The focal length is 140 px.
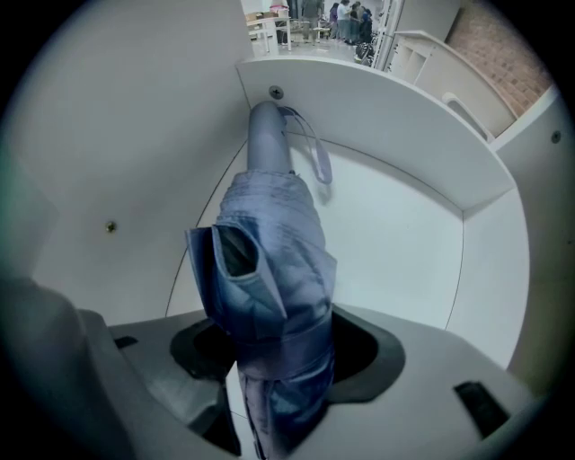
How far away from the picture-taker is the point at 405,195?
0.358 ft

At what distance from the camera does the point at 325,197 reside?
0.120 m

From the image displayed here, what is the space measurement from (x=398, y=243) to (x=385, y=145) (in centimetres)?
9.7

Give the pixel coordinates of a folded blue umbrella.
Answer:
(269, 269)

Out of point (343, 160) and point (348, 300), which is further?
point (343, 160)

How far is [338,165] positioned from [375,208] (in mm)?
57

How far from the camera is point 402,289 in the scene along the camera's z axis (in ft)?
0.307

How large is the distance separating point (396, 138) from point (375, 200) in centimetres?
6.4

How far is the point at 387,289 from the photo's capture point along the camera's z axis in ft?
0.315

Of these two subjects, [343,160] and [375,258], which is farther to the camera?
[343,160]

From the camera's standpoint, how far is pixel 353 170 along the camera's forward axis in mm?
121

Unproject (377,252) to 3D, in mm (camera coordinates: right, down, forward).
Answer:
(76, 13, 103)

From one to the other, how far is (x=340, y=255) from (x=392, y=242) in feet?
0.163

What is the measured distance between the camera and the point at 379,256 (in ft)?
0.336

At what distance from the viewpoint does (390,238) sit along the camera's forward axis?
0.341 feet

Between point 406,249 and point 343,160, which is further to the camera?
point 343,160

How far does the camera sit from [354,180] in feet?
0.390

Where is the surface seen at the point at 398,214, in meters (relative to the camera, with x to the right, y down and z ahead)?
(0.104, -0.021, 0.107)

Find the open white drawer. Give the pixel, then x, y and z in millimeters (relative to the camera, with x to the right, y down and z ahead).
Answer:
[394,224], at (97, -11, 106)
